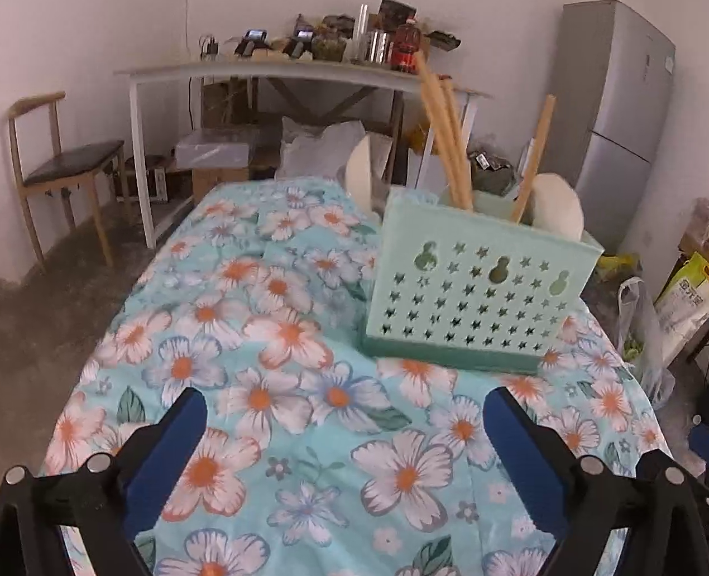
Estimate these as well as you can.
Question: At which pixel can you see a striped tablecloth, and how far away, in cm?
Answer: I don't see any striped tablecloth in this image.

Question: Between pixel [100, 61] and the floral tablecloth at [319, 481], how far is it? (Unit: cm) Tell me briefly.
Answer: The floral tablecloth at [319, 481] and pixel [100, 61] sit about 192.4 cm from each other.

